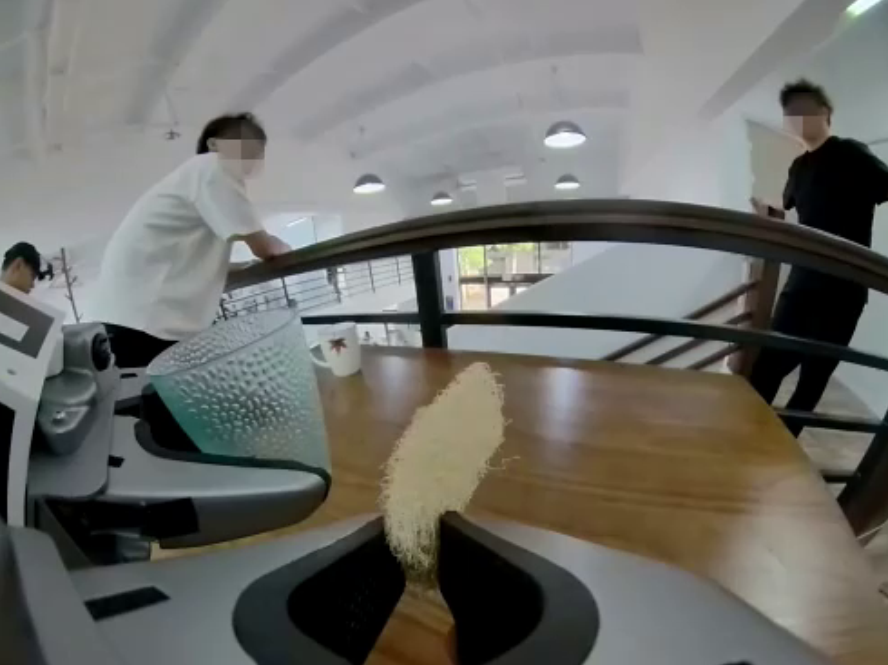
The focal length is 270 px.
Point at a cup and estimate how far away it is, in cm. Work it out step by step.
Position in the image: (337, 345)
Edges: (336, 325), (336, 374)
Apparent size = 374 − 325 = 49 px
Real size ≈ 9.7 cm
Depth = focal length × real size / apparent size = 270 × 9.7 / 49 = 53.4 cm
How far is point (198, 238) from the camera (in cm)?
62.5
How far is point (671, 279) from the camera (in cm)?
140.3
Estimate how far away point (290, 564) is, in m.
0.062
